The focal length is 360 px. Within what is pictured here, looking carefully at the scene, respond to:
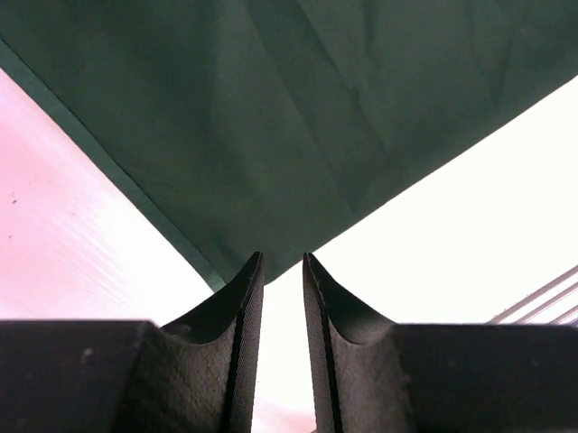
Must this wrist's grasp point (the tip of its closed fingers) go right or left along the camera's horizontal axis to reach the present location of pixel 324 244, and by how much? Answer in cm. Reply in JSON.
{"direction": "right", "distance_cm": 2.4}

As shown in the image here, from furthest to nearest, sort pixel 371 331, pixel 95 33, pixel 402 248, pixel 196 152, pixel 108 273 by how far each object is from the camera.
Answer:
pixel 402 248 > pixel 108 273 > pixel 196 152 > pixel 95 33 > pixel 371 331

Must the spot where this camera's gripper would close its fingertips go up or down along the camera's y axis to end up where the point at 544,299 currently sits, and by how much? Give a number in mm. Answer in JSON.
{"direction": "down", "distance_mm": 52}

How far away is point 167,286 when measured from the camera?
0.689 feet

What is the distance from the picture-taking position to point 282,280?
228mm

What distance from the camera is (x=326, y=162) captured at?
19.0 centimetres

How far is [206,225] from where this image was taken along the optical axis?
0.192 meters

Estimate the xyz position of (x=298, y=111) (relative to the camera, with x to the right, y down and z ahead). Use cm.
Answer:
(0.4, -5.3, 17.7)

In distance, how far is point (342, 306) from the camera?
3.52 inches

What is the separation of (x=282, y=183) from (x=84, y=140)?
9.7cm

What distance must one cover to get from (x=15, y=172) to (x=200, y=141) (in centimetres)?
8.7

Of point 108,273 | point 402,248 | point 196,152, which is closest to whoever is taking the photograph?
point 196,152

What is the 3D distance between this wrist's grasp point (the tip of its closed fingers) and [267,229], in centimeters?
5.2

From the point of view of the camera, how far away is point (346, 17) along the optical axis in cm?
16.4

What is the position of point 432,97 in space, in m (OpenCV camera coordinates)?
(0.077, -0.065, 0.190)

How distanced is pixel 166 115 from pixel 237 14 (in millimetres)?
55

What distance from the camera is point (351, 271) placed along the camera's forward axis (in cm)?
23.7

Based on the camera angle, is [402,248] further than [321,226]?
Yes

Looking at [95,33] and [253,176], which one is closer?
[95,33]

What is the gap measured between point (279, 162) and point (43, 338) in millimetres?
158

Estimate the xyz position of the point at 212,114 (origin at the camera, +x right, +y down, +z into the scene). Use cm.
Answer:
(-3.7, -5.0, 17.0)

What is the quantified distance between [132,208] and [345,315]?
0.141 metres

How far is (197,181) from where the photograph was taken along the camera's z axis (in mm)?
181

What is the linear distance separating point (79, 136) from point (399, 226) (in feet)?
0.609

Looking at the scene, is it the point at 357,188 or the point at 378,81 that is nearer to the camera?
the point at 378,81

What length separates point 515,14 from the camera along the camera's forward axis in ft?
0.590

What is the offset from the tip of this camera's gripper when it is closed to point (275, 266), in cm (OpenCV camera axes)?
(-0.5, 1.0, 5.9)
